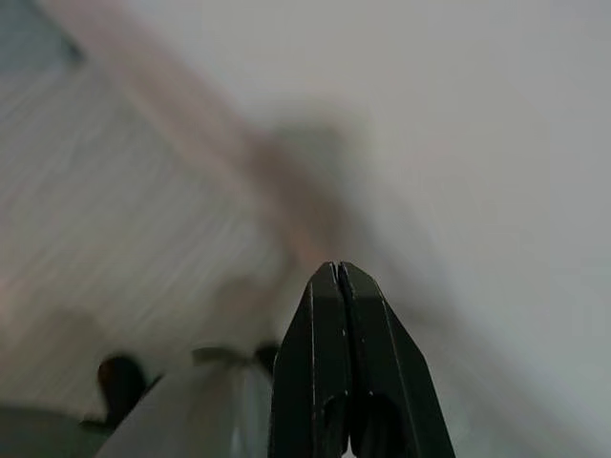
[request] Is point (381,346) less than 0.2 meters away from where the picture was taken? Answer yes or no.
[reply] yes
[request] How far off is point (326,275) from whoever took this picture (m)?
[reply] ~0.100 meters
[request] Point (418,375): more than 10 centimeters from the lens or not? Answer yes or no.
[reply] no
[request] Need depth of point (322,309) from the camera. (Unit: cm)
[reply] ~8.2 centimeters
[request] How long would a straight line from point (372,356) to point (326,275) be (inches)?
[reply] ~1.3 inches
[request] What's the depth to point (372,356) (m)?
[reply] ~0.071 meters
